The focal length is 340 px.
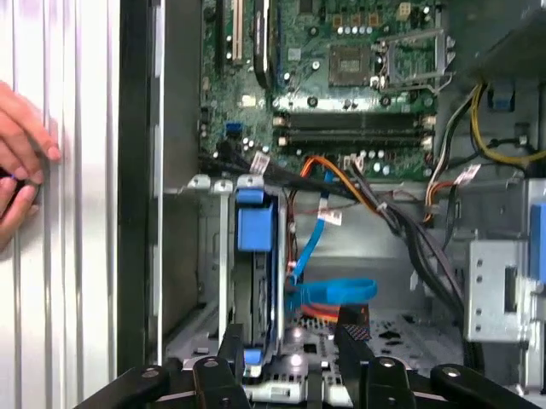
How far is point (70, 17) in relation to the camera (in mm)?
401

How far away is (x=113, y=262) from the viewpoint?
400mm

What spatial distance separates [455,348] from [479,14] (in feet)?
0.915

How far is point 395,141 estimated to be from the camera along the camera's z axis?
0.341 metres

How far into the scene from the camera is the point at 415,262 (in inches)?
9.99

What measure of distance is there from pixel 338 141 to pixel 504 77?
0.164 meters

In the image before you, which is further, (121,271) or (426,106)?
(426,106)

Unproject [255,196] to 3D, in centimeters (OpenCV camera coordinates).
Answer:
(-1.0, -0.8, 21.7)

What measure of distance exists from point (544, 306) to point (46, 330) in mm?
489

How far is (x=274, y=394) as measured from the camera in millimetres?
210

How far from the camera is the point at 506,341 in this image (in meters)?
0.205

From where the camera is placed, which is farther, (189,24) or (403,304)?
(403,304)

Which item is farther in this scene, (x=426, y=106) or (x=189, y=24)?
(x=426, y=106)

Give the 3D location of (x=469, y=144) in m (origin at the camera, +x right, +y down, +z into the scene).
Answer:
(0.208, -0.067, 0.352)

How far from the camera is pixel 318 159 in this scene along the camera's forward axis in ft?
1.061

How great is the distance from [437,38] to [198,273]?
34.4 centimetres

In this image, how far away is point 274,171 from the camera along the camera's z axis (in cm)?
29.3

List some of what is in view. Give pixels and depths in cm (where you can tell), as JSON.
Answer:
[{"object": "disk", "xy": [255, 290], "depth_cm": 22.6}, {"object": "blue cable", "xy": [329, 290]}]
